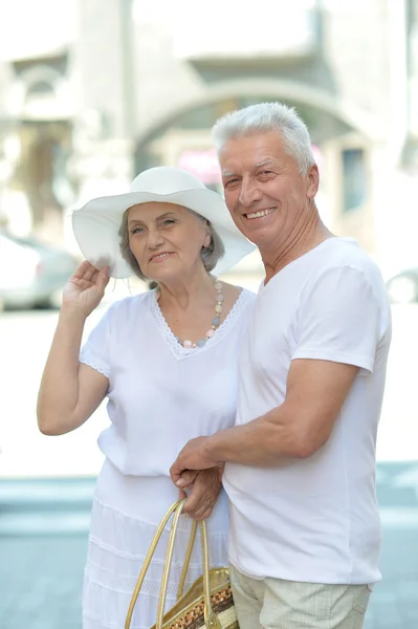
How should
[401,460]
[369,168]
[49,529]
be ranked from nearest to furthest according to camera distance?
[49,529]
[401,460]
[369,168]

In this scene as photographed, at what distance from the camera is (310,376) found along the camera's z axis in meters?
3.18

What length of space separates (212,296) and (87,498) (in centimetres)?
589

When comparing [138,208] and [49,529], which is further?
[49,529]

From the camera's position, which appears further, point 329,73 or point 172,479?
point 329,73

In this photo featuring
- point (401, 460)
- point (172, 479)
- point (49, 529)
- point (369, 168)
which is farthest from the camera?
point (369, 168)

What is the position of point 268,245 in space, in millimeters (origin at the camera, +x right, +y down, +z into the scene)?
(114, -131, 3517)

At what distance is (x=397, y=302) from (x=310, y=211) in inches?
901

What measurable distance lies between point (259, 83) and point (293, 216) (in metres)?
33.2

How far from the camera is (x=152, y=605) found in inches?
166

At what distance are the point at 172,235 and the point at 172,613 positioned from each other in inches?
37.7

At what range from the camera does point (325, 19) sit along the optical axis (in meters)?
36.7

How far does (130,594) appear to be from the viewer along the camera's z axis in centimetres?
423

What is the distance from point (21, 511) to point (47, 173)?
2834cm

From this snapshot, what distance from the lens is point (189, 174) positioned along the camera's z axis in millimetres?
4293

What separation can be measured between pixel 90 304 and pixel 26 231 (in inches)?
1300

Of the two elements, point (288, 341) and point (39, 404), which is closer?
point (288, 341)

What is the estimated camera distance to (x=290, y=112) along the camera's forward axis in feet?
11.5

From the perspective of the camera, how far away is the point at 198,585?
379cm

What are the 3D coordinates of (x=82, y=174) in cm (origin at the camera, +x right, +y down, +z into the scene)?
(-248, -273, 3594)

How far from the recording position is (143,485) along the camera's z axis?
423cm

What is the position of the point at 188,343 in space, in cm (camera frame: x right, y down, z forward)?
(-5, 7, 422)

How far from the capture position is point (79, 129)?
3609 centimetres
